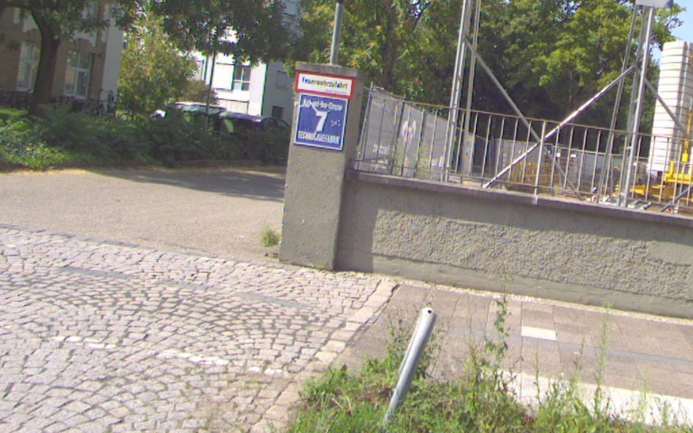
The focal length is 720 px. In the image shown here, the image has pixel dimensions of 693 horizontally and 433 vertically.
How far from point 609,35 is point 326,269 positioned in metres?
24.9

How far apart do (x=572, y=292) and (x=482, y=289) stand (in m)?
0.90

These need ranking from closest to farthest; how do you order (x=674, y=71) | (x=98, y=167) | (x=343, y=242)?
(x=343, y=242) → (x=98, y=167) → (x=674, y=71)

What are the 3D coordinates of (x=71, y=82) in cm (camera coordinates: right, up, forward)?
(-1326, 645, 3841)

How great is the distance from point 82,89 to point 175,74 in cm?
1885

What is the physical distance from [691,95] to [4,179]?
2398 cm

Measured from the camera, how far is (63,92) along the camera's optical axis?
37.6m

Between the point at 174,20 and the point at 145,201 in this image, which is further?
the point at 174,20

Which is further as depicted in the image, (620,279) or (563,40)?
(563,40)

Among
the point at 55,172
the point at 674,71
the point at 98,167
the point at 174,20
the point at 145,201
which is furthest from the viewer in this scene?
the point at 674,71

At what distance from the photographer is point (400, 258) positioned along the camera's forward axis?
7.34 metres

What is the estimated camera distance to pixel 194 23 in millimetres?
17956

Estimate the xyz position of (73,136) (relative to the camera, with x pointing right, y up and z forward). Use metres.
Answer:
(-5.07, 1.49, 14.88)

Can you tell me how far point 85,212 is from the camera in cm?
947

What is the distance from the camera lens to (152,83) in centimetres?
5525

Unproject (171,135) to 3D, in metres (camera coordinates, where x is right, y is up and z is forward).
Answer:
(-3.99, 1.85, 17.86)

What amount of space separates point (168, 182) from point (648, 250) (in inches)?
391

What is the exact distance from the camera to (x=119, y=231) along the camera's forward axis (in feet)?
27.4

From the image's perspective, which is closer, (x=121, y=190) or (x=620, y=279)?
(x=620, y=279)

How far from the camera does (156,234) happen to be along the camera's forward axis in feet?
27.6

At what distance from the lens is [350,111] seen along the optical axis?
7253 mm

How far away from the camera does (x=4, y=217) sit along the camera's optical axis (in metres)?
8.59

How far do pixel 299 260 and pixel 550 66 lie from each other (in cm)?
2635
